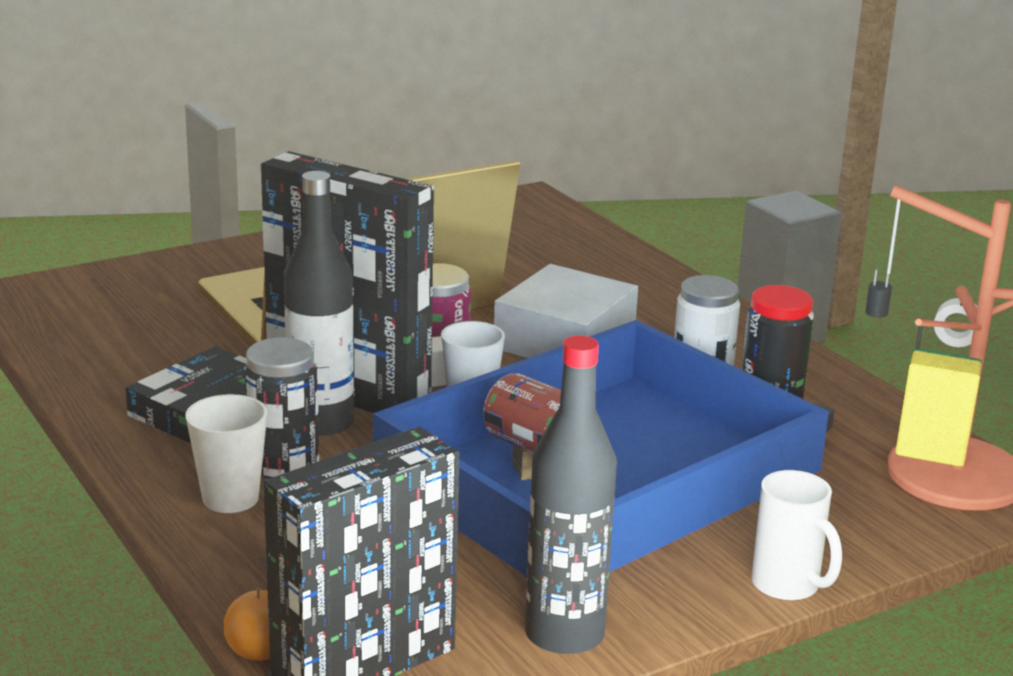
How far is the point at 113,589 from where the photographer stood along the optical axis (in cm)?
281.0

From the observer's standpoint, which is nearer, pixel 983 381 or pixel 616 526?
pixel 616 526

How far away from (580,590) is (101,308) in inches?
37.29

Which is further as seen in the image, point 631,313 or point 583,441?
point 631,313

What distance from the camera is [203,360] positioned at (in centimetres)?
195.7

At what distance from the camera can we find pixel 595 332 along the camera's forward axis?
2.040 meters

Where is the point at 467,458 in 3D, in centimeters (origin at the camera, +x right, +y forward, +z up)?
(-4.4, 183.6, -13.5)

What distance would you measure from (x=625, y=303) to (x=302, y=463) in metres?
0.523

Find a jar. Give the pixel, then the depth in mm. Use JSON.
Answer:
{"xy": [708, 316], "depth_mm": 1963}

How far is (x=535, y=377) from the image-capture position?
1910 millimetres

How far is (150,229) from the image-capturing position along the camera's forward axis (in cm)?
428.6

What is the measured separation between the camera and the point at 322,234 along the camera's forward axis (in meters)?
1.797

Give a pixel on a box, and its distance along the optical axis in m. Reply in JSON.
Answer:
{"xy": [379, 264], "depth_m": 1.844}

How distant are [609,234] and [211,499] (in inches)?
36.82

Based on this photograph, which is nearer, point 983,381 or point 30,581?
point 30,581

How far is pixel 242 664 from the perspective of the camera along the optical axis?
149.1cm

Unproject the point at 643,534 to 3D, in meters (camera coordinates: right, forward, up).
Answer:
(0.139, 1.661, -0.199)

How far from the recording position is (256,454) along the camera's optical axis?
1705mm

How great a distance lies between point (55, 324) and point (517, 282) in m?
0.624
